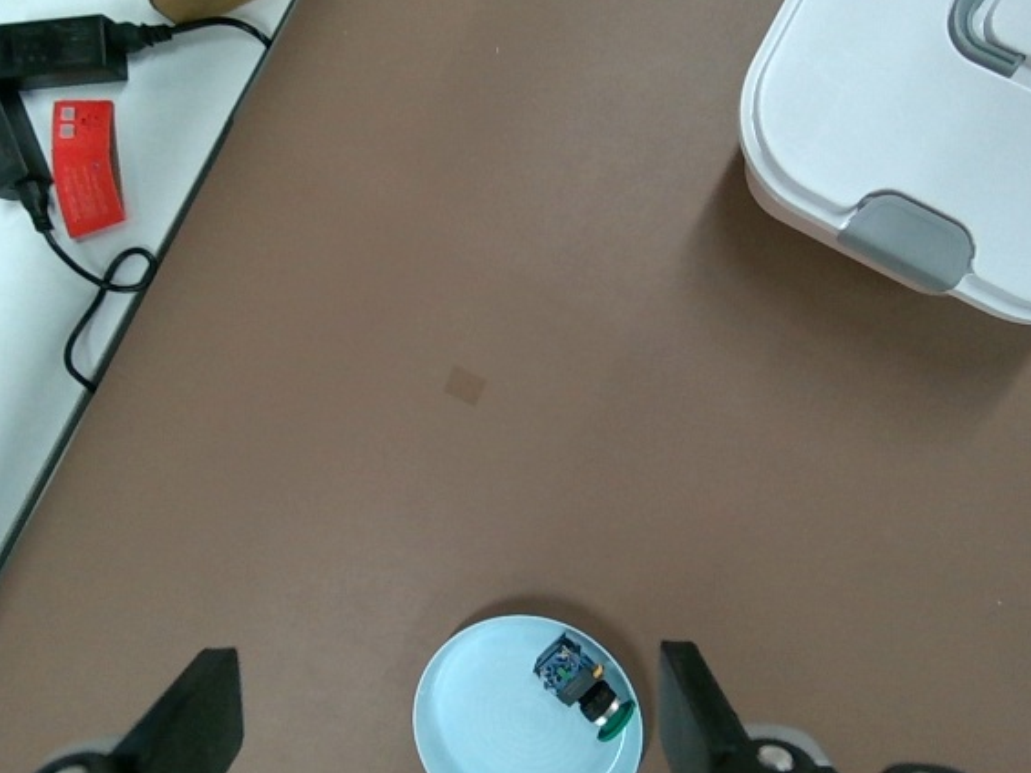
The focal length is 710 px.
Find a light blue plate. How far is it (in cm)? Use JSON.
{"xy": [506, 752], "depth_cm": 58.0}
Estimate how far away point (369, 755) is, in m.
0.600
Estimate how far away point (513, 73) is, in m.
0.552
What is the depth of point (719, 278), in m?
0.537
